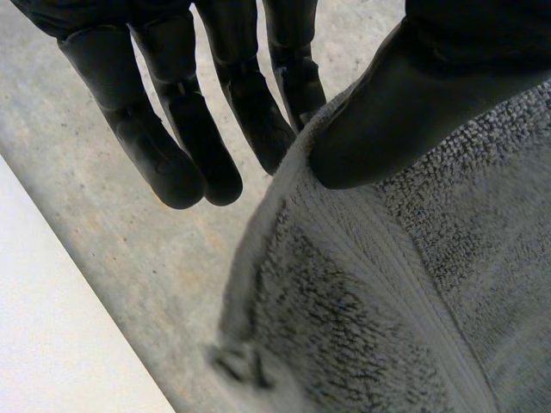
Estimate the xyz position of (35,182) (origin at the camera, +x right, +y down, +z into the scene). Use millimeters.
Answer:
(-522, -57, 726)

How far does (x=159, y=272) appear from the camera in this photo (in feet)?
2.317

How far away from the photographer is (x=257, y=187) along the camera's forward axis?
2.377ft

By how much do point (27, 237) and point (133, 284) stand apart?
0.216 m

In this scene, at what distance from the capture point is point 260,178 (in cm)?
72.7

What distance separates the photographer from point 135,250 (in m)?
0.711

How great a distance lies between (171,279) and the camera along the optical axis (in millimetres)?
704

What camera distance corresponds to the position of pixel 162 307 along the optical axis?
0.698m

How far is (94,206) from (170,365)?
1.212 ft

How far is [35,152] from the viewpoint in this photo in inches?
28.79

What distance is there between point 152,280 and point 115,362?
0.164m

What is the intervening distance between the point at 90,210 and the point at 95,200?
25 millimetres

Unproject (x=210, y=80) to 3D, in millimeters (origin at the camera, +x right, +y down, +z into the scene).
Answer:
(-146, -286, 747)

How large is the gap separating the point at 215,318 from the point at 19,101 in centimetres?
64.5

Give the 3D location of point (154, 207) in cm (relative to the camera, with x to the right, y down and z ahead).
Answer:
(-26.0, -0.3, 72.0)

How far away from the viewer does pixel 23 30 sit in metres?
0.749

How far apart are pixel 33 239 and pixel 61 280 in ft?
0.319

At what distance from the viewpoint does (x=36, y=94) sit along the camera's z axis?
74.2 cm
